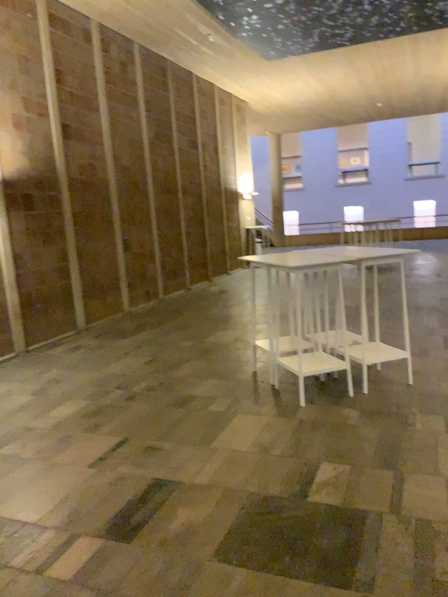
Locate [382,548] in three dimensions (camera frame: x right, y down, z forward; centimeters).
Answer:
(75, 120, 232)

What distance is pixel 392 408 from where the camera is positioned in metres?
3.90

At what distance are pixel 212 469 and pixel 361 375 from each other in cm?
197

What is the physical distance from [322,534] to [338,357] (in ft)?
7.44

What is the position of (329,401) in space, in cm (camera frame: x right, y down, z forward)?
(89, 91, 414)

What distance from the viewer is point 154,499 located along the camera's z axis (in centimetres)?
286

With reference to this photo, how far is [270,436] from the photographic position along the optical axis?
140 inches

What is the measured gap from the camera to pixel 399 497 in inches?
106

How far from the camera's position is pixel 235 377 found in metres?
4.81

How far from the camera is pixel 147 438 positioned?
3668mm

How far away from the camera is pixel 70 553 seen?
2.45 meters

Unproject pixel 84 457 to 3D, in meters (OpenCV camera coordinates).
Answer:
(-0.97, 1.15, 3.44)

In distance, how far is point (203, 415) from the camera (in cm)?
403

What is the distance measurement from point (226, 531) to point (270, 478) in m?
0.56

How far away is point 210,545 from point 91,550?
59cm

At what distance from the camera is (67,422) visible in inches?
160
